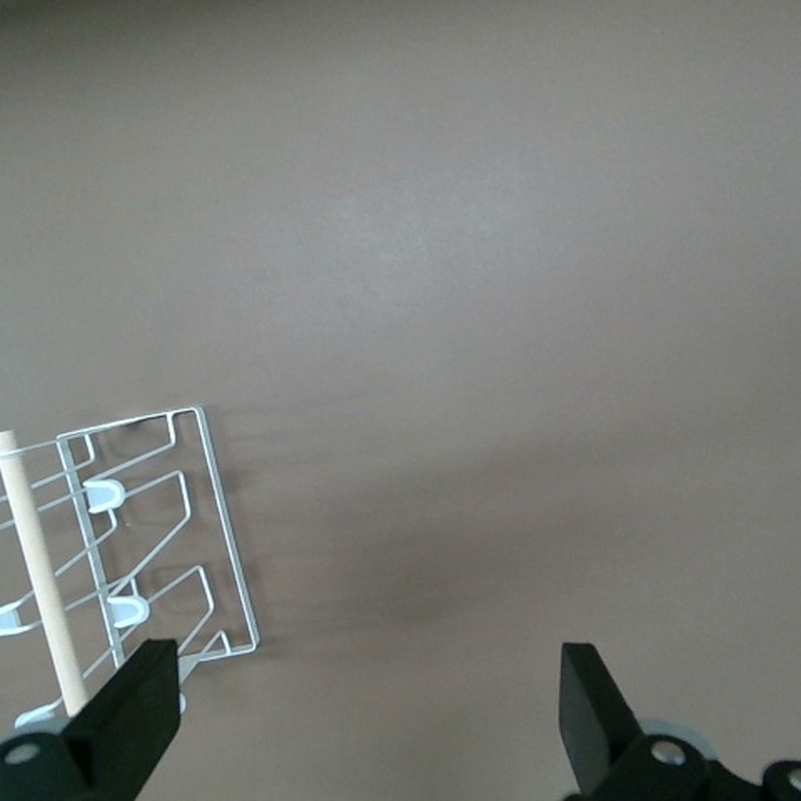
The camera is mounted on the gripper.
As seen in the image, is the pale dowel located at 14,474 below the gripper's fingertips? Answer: no
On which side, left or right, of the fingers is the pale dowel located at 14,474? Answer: left
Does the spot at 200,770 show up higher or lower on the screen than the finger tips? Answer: lower
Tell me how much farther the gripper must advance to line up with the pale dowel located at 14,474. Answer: 24.2 cm
